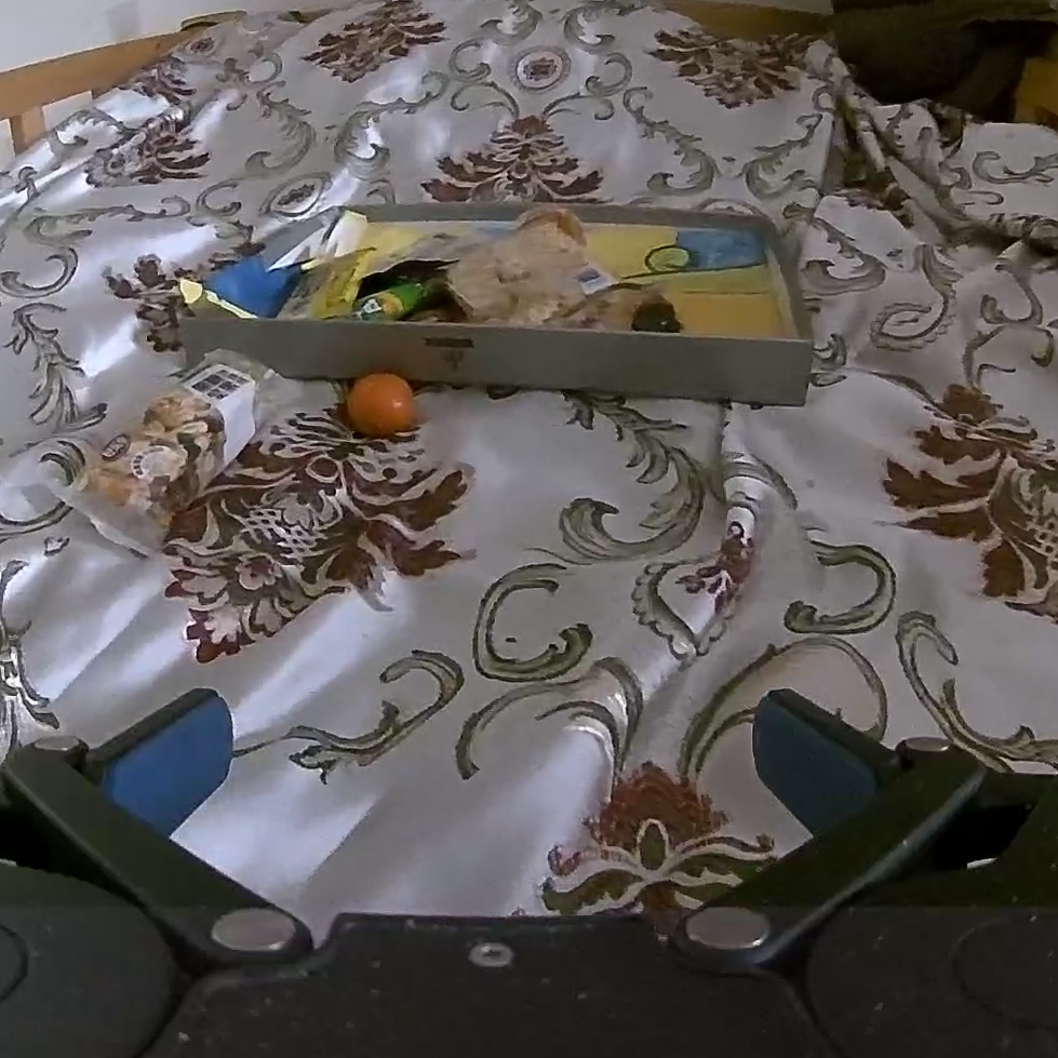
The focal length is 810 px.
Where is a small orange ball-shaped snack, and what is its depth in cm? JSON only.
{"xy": [382, 403], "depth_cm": 40.8}
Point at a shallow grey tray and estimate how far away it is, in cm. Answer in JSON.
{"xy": [484, 365], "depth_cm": 41.3}
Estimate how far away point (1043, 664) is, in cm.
24.0
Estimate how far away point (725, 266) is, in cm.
55.7
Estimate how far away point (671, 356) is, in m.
0.389
